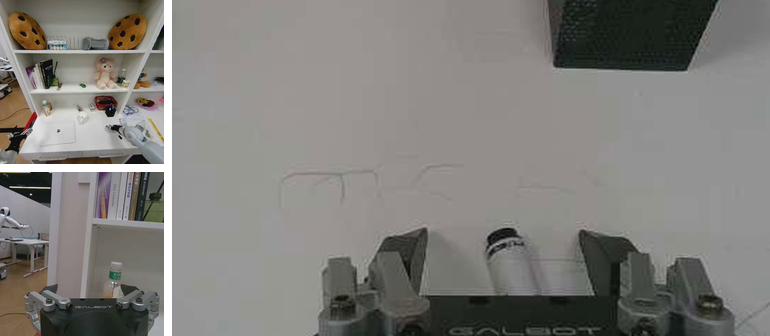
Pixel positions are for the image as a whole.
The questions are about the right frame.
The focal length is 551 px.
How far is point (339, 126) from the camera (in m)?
0.267
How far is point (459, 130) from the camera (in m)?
0.267
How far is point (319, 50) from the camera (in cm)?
29.8
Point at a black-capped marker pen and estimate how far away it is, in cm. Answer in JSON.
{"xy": [510, 261], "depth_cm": 21.1}
